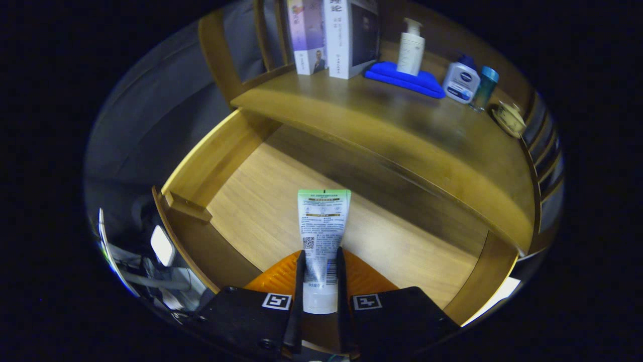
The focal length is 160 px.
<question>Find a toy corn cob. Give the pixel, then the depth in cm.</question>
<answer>not in this picture</answer>
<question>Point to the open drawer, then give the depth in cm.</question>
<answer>(251,201), 24.3 centimeters</answer>
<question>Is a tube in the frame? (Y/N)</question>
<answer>Y</answer>
